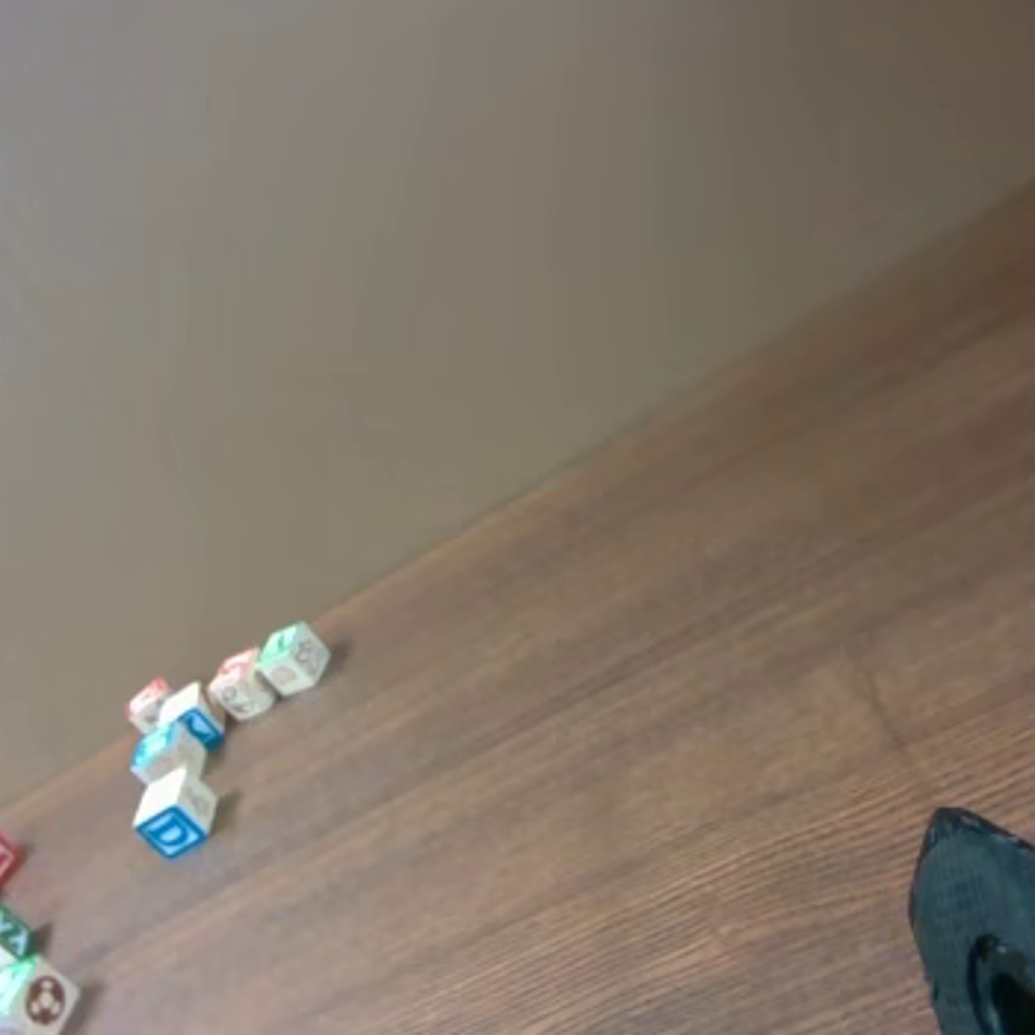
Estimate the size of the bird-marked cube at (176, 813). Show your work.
True size ≈ 4.1 cm
Edges: (150, 787), (202, 839)
Size in pixels = √((202 − 150)² + (839 − 787)²) = 74 px
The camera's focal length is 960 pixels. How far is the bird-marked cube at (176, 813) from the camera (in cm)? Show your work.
Distance from the camera = focal length × true size / size in pixels = 960 × 4.1 / 74 = 53.2 cm
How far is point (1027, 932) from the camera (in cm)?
7.6
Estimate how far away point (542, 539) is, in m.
0.57
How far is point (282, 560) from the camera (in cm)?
66.6
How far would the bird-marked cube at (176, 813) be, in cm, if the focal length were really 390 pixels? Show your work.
Distance from the camera = focal length × true size / size in pixels = 390 × 4.1 / 74 = 21.6 cm
